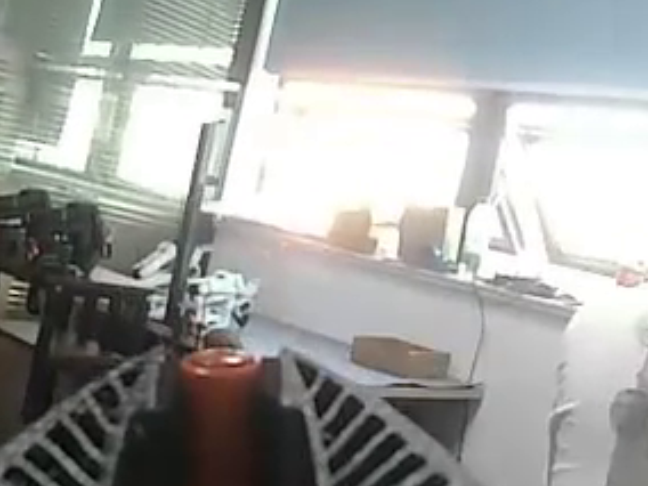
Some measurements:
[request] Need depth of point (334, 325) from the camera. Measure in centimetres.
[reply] Roughly 252.2cm from the viewpoint.
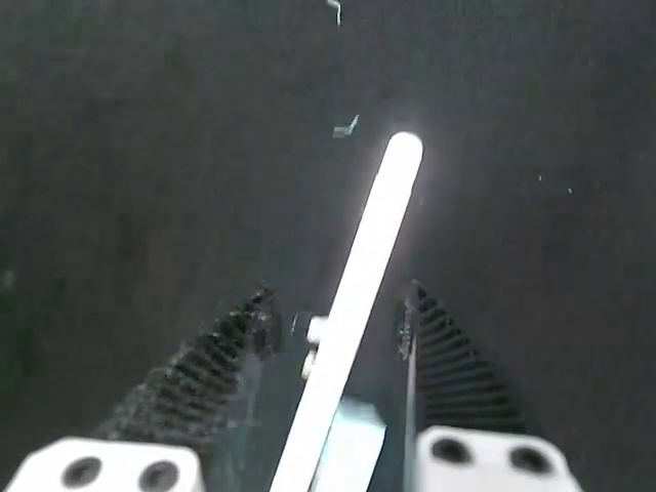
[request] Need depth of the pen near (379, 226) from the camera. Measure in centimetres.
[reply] Roughly 14.8cm from the viewpoint.
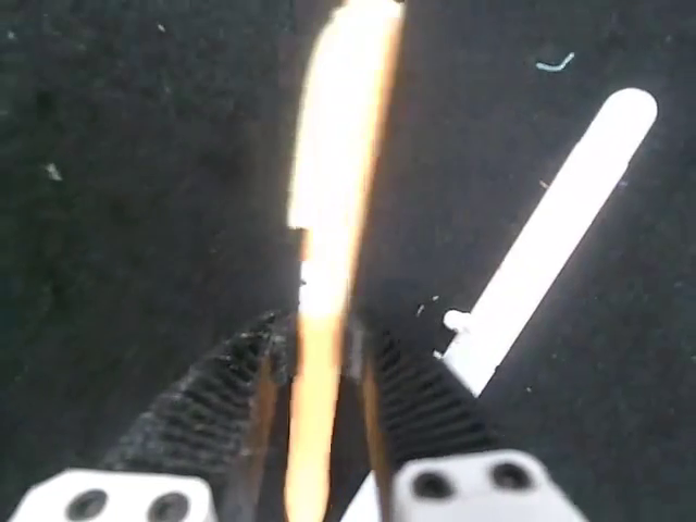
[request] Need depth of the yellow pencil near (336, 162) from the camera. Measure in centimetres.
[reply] Roughly 11.3cm from the viewpoint.
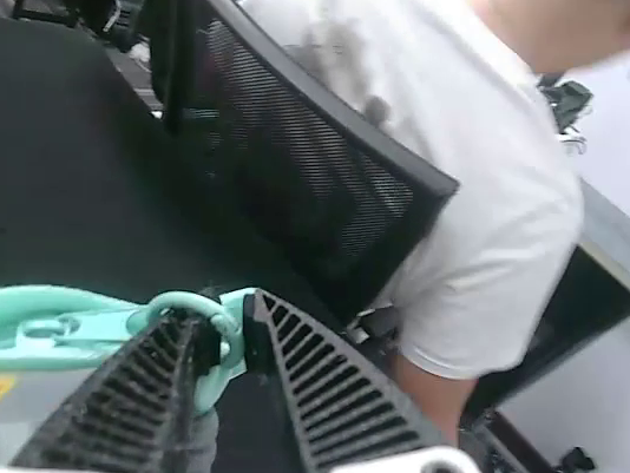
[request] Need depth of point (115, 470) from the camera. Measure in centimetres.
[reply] Roughly 7.7cm from the viewpoint.
